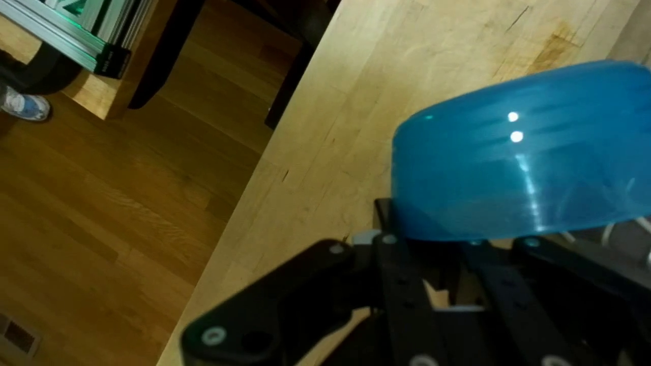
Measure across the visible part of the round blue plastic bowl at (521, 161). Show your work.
Actual size: about 4.6 cm
Edges: (513, 80), (535, 233)
Size in pixels = sqrt((535 - 513)^2 + (233 - 80)^2) = 155 px
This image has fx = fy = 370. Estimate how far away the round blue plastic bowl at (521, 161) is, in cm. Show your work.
Distance = focal length * actual size / size in pixels = 370 * 4.6 / 155 = 11.0 cm
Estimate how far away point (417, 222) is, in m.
0.14
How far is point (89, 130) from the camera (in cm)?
140.9
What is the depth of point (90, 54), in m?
0.41
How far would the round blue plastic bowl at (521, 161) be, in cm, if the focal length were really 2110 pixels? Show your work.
Distance = focal length * actual size / size in pixels = 2110 * 4.6 / 155 = 62.6 cm
